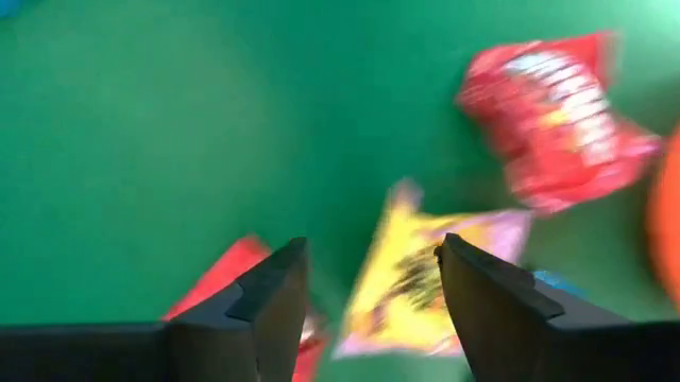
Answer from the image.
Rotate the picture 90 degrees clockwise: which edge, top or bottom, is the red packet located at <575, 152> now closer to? bottom
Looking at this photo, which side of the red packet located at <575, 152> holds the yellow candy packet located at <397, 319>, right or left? left
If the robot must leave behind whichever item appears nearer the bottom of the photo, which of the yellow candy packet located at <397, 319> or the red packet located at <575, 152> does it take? the red packet
